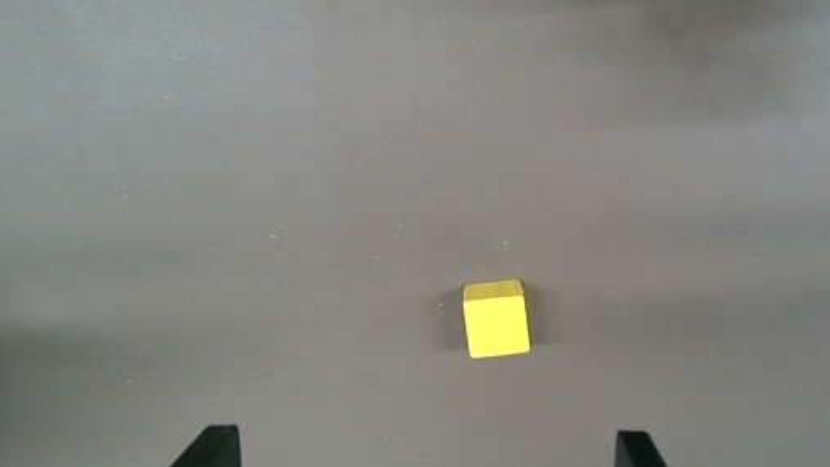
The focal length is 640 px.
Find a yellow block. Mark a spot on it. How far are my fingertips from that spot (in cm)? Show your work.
Where the fingertips would meet: at (433, 446), depth ≈ 16.4 cm
Yellow block: at (495, 309), depth ≈ 51.2 cm
Ahead = object depth − fingertip depth = 51.2 − 16.4 = 34.8 cm
Right of the fingertips ≈ 2.7 cm
Down from the fingertips ≈ 1.7 cm
Straight-line distance = √(ahead² + right² + down²) = √(34.8² + 2.7² + 1.7²) = 34.9 cm
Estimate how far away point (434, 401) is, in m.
0.583
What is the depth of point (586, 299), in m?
0.564
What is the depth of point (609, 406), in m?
0.583
